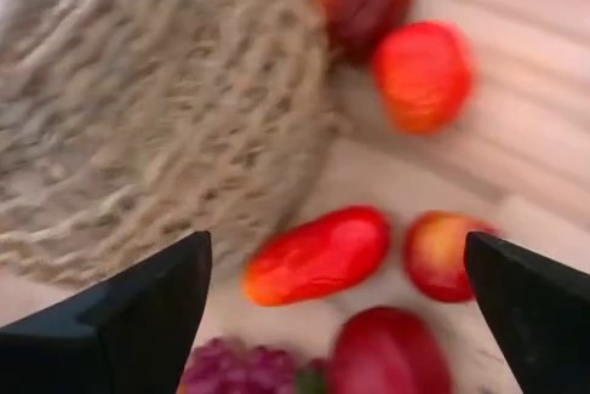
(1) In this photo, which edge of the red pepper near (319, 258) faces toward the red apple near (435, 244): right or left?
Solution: right
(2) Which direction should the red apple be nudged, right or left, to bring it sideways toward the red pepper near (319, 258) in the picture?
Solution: left
